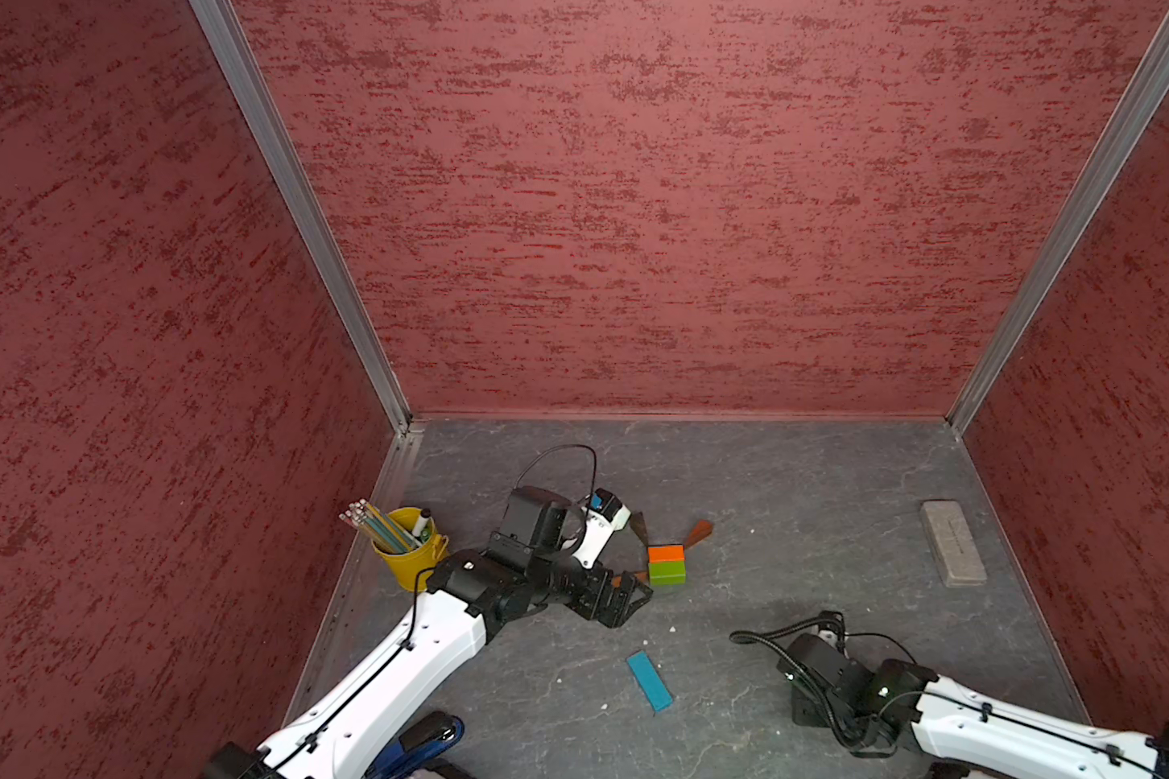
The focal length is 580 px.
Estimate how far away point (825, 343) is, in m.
1.11
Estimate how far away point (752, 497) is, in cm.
110.8
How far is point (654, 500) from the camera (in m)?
1.10
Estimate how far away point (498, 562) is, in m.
0.61
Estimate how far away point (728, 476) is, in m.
1.14
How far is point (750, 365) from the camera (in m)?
1.15
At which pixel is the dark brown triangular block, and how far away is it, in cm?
(639, 527), 103.5 cm
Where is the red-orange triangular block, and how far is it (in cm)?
(702, 529), 103.8 cm
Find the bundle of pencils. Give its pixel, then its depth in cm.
(384, 530), 89.1 cm
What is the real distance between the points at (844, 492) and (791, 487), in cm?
9.9
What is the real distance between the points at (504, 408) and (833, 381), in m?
0.69
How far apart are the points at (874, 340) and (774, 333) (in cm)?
19.6
